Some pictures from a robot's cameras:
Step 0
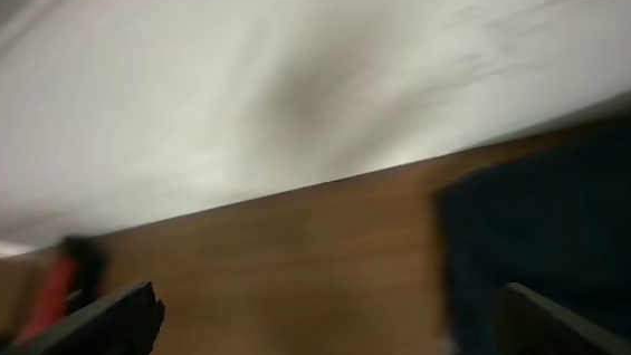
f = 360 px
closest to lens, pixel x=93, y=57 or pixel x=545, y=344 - Pixel x=545, y=344.
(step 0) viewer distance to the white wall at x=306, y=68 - 12 inches.
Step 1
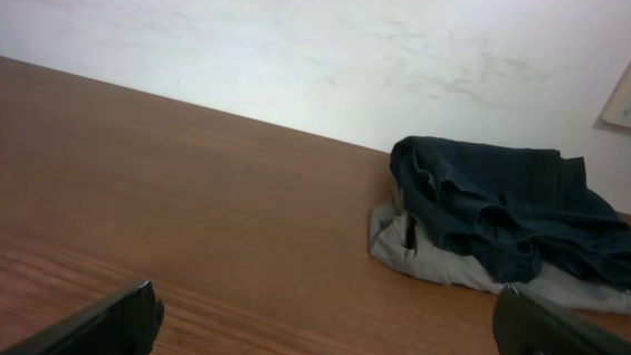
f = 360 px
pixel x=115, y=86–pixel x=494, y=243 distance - 26 inches.
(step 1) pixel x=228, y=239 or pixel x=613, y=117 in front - Pixel x=228, y=239.
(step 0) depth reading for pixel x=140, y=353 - 4 inches.
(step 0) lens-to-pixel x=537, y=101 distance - 13 inches.
